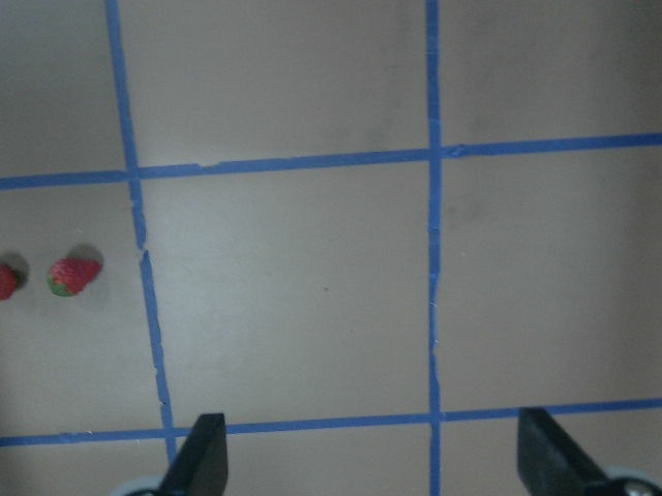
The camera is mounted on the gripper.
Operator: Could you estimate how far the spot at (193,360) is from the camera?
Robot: 420 mm.
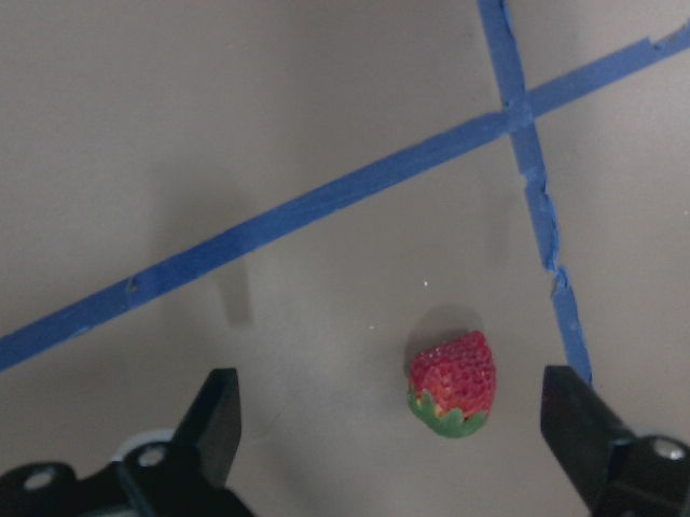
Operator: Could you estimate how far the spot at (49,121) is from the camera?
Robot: 136 mm.
